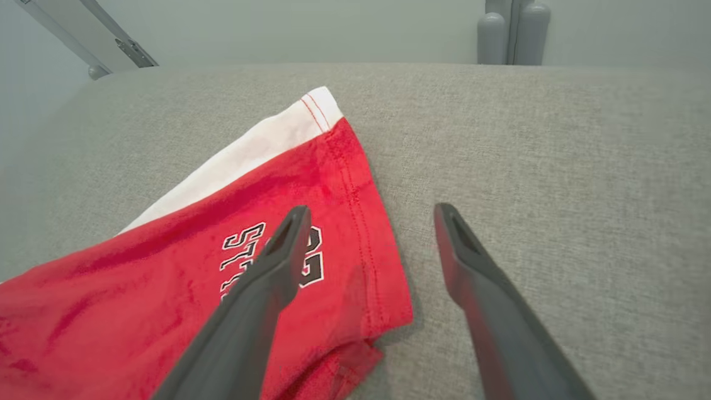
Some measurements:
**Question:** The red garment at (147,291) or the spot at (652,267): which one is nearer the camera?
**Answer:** The spot at (652,267).

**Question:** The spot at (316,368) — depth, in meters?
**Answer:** About 0.124 m.

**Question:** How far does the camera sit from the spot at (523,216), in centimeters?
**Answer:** About 14.9 cm.

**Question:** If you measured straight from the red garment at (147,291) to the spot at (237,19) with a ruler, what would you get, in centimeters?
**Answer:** About 61.8 cm.

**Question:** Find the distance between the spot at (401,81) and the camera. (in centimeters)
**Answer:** About 23.2 cm.

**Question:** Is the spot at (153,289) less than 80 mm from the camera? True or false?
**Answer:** False.

